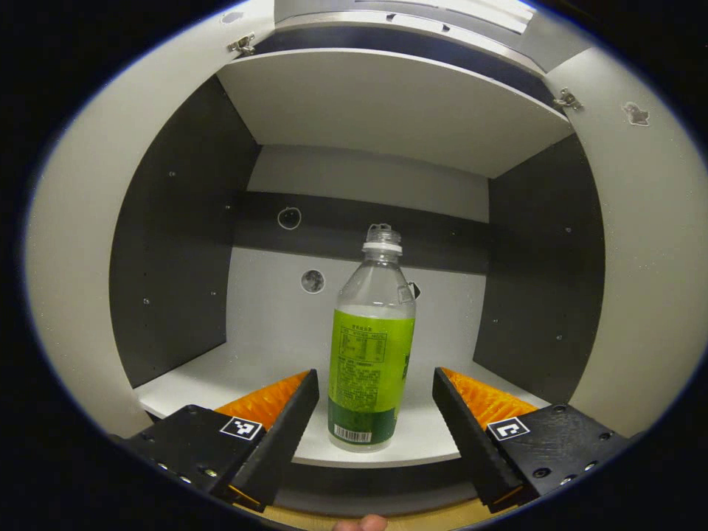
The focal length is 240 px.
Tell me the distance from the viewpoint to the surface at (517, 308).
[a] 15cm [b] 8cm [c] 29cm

[c] 29cm

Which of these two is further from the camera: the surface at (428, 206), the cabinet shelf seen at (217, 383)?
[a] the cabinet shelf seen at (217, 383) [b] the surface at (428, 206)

[b] the surface at (428, 206)

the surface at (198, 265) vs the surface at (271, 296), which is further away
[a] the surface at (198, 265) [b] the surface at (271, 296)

[b] the surface at (271, 296)

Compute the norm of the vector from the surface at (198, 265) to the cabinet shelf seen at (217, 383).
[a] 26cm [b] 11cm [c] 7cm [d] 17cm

[d] 17cm

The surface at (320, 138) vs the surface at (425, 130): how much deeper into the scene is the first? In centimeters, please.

6cm

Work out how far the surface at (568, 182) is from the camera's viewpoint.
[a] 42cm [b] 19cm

[b] 19cm

